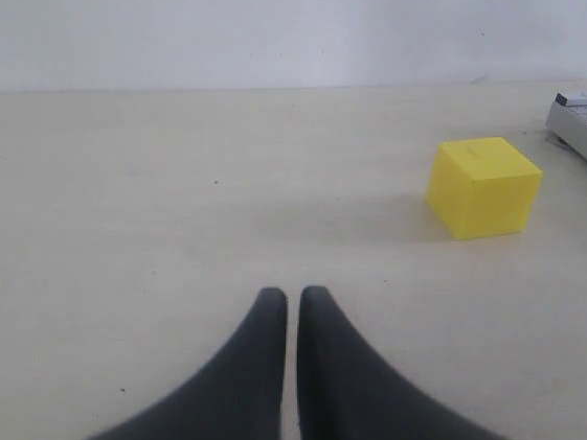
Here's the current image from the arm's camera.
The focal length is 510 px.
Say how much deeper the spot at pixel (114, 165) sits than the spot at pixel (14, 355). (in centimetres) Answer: Looks like 18.4cm.
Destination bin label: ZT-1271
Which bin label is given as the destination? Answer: The destination bin label is ZT-1271.
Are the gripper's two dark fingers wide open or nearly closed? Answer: Nearly closed
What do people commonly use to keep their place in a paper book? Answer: A bookmark
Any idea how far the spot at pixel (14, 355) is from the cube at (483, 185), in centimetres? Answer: About 34.2cm, straight-line.
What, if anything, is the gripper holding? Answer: The gripper isn't holding anything.
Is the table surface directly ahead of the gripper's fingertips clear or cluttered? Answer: The surface directly ahead of the fingertips is clear.
